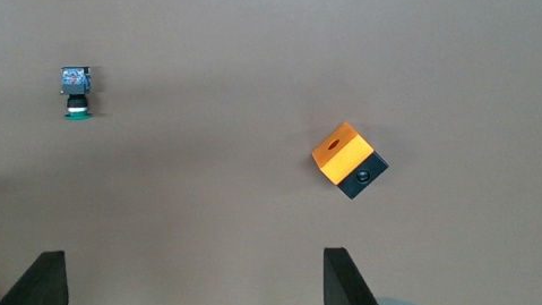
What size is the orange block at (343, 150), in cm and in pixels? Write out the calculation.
Actual size ≈ 7.1 cm
Edge pixels: (321, 171), (359, 136)
Size in pixels = sqrt((359 - 321)^2 + (171 - 136)^2) = 52 px
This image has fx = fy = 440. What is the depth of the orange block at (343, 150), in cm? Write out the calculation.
Depth = focal length * actual size / size in pixels = 440 * 7.1 / 52 = 60.1 cm
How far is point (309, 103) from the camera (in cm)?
66.2
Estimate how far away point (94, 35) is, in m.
0.654
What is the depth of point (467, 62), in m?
0.643
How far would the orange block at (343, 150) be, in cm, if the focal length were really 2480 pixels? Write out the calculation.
Depth = focal length * actual size / size in pixels = 2480 * 7.1 / 52 = 338.6 cm
